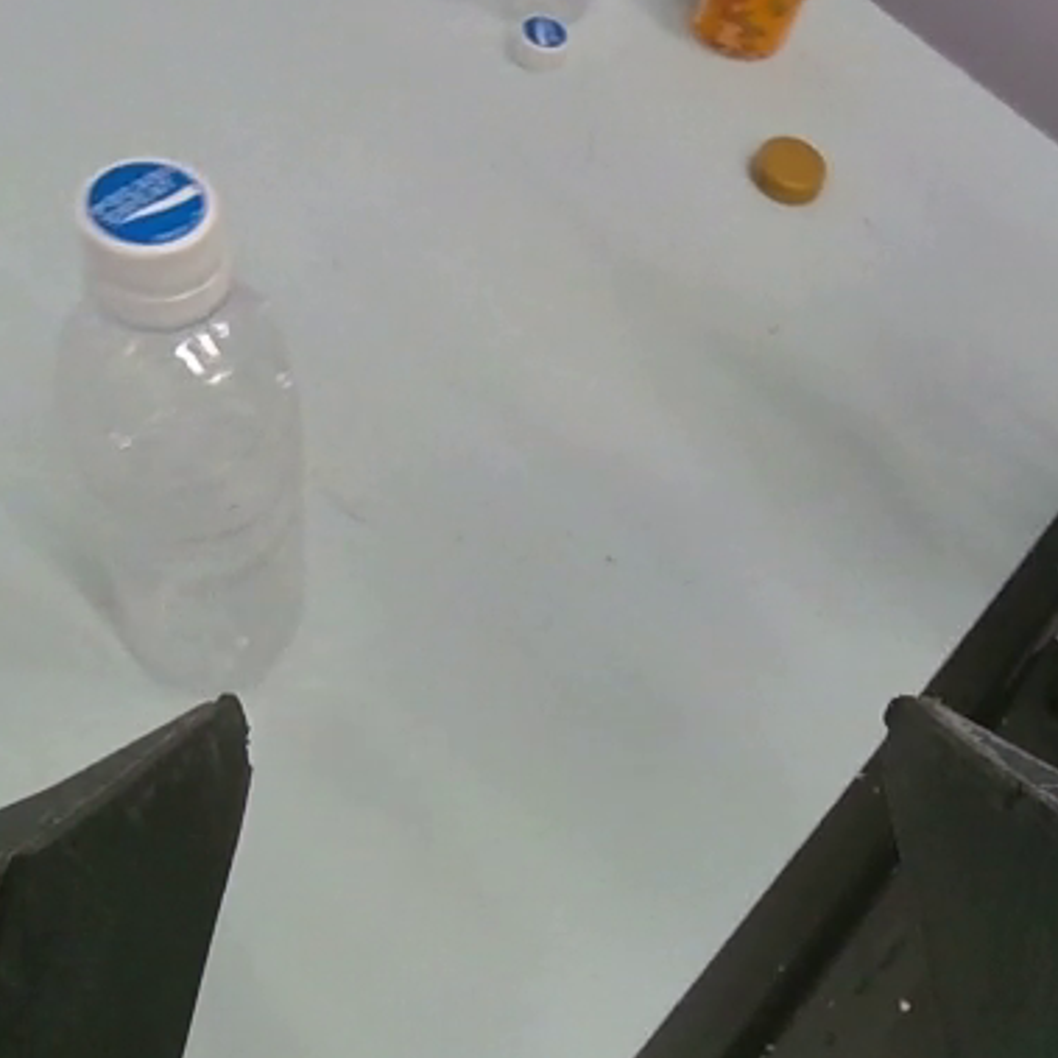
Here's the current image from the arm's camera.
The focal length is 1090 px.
How wide is the cap at (x=149, y=216), for grasping purposes (centimetres)? A rough figure will do.

3 centimetres.

How far is the cap at (x=149, y=216) from me, looking through this camera (centimetres)? A rough figure will do.

23 centimetres.

